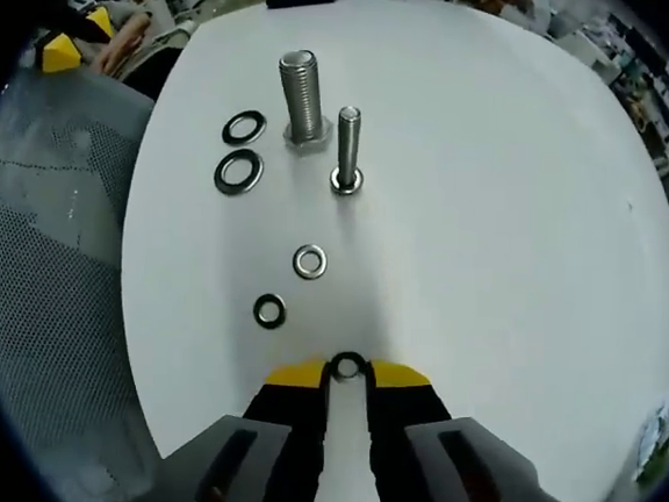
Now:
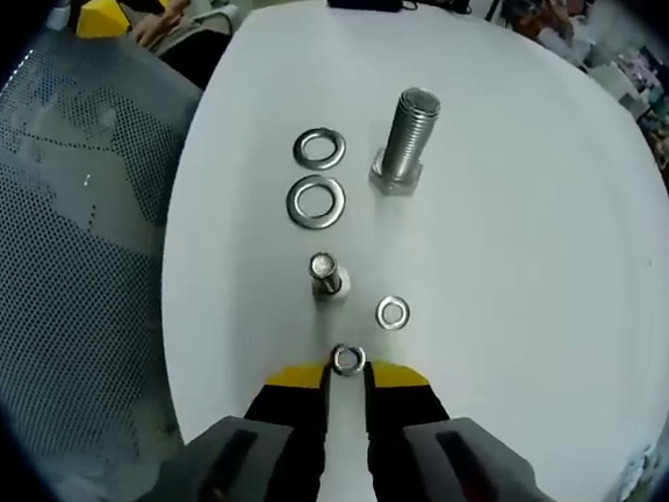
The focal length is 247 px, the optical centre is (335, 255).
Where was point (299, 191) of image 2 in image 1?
[228, 168]
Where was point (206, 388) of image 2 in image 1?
[161, 362]
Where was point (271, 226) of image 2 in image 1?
[205, 202]
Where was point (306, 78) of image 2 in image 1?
[240, 75]
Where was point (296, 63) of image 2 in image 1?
[233, 63]
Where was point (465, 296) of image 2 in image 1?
[399, 242]
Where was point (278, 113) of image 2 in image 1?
[214, 108]
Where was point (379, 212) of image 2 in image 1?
[299, 173]
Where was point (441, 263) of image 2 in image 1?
[367, 211]
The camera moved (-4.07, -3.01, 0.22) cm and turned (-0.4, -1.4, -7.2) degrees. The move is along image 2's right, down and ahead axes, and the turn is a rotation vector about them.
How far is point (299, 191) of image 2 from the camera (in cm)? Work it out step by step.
Match in image 1: (228, 168)
Lens distortion: too large to triangulate
Depth by eye ≈ 15.5 cm
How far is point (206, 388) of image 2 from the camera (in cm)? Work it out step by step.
Match in image 1: (161, 362)
Lens distortion: too large to triangulate
Depth by eye ≈ 12.9 cm
